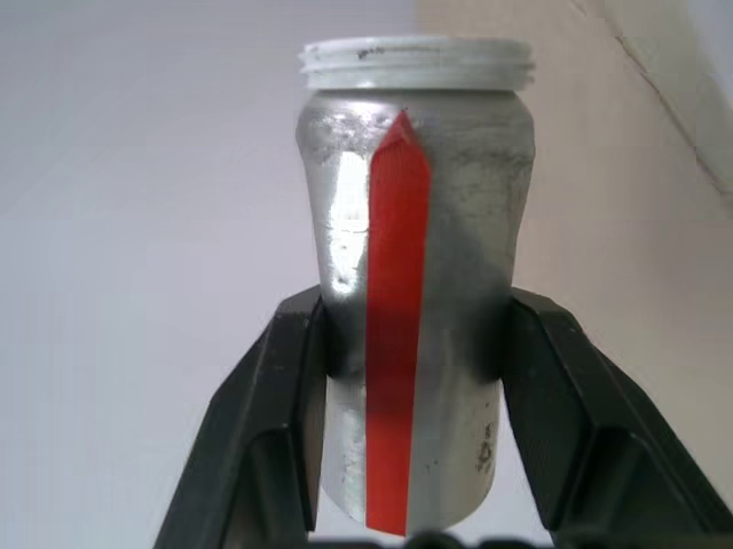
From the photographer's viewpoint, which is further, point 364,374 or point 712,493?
point 364,374

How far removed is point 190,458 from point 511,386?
0.058m

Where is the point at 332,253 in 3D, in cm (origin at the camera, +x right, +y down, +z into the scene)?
(-0.6, -0.4, 7.8)

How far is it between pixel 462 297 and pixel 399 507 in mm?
48

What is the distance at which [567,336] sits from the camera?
0.236 ft

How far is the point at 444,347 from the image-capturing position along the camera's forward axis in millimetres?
80

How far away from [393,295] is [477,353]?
21 millimetres

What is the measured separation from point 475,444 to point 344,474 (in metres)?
0.029

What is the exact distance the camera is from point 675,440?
6.1 centimetres

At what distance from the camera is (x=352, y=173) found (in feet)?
0.229

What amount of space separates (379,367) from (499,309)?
0.080 ft

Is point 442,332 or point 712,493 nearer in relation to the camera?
point 712,493

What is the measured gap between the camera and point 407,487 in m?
0.091

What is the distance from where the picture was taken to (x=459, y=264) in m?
0.074

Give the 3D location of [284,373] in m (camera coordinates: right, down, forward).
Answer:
(-0.012, 0.015, 0.067)

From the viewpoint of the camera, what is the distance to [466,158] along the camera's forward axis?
6.8 cm

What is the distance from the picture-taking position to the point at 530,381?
0.077 metres

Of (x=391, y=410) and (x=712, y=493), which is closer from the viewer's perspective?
(x=712, y=493)

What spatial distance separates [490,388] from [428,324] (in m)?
0.022

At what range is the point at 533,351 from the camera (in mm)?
76

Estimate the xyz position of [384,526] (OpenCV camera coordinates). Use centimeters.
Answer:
(0.4, 5.3, 9.5)
